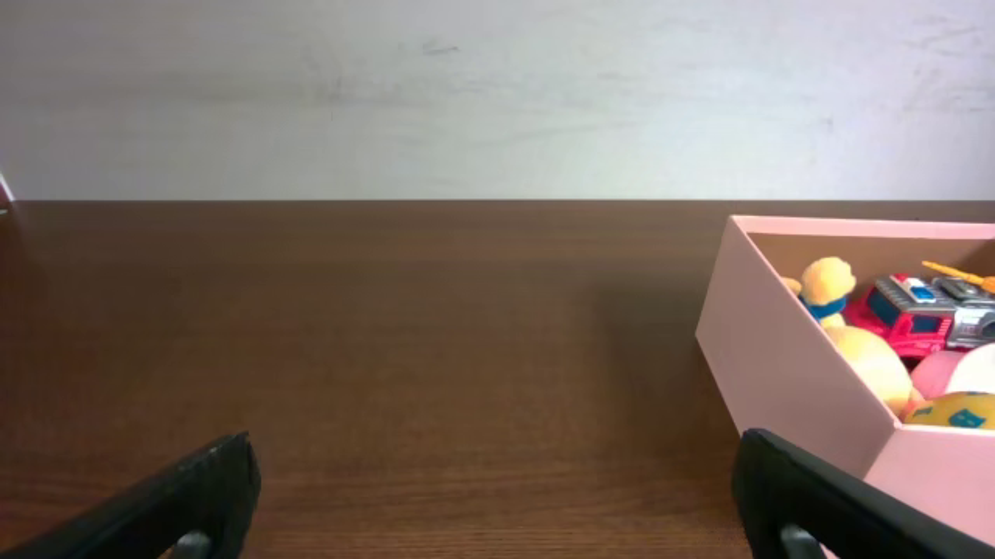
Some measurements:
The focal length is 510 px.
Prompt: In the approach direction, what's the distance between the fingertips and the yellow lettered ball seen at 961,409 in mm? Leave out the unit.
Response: 126

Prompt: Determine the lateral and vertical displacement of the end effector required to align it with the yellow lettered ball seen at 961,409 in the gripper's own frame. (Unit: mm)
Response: right: 232, down: 96

